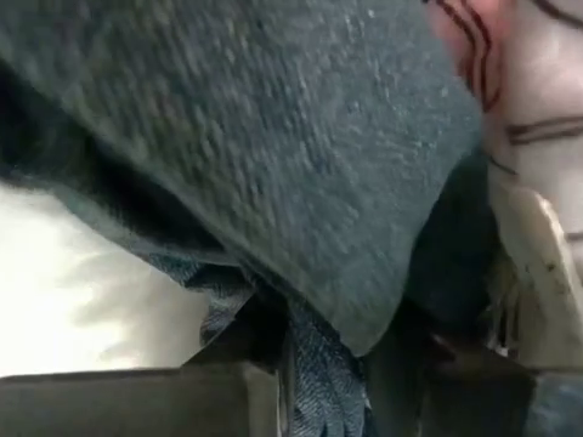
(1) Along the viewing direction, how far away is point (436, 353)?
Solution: About 61 millimeters.
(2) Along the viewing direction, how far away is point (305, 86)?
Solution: About 75 millimeters.
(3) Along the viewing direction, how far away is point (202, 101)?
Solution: About 73 millimeters.
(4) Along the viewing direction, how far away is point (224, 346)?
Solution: About 65 millimeters.
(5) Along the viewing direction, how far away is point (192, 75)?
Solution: About 72 millimeters.
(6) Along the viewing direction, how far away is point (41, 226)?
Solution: About 103 millimeters.
